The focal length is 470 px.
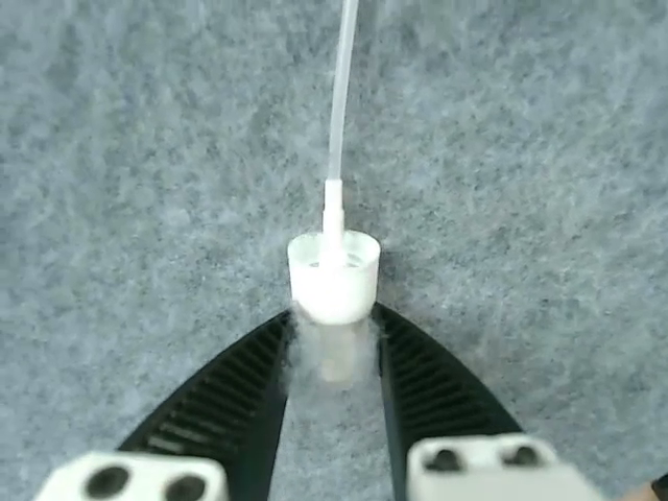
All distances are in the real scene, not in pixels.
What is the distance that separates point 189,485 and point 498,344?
93 mm

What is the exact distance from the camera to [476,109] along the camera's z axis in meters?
0.10

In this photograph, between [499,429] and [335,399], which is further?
[335,399]

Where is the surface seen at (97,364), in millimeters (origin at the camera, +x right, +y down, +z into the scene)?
(-69, 34, 139)

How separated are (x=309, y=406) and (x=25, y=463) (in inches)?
4.01

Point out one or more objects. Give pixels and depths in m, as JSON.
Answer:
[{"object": "dip tube", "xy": [340, 93], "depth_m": 0.103}]

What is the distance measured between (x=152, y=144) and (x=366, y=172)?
50mm

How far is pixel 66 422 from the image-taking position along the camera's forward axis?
0.493 feet

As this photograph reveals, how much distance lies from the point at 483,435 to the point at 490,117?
67 mm

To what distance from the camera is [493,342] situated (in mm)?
134

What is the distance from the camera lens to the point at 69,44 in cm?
9.9

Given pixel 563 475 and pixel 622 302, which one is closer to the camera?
pixel 563 475

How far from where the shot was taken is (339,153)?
109 mm

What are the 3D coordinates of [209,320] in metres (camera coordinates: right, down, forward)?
(-0.035, 0.020, 0.132)

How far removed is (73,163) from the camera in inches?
4.37

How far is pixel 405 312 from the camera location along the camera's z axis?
0.13 m

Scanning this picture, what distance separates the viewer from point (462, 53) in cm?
9.9

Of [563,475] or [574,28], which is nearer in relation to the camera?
[563,475]
